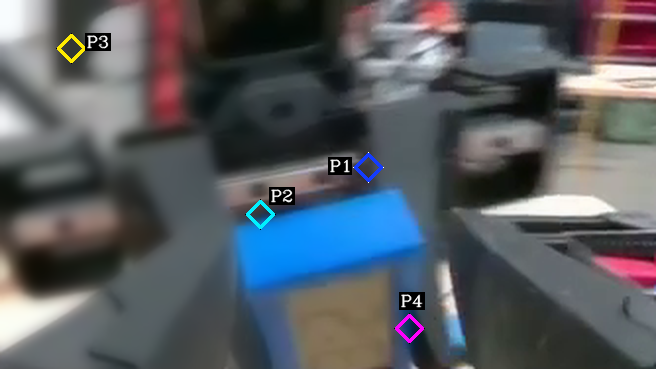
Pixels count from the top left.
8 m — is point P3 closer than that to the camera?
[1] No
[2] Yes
2
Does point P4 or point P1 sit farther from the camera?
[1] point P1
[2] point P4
1
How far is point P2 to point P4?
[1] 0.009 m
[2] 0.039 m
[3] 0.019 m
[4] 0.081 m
4
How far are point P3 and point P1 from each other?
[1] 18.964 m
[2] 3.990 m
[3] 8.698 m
2
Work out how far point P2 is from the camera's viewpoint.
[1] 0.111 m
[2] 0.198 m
2
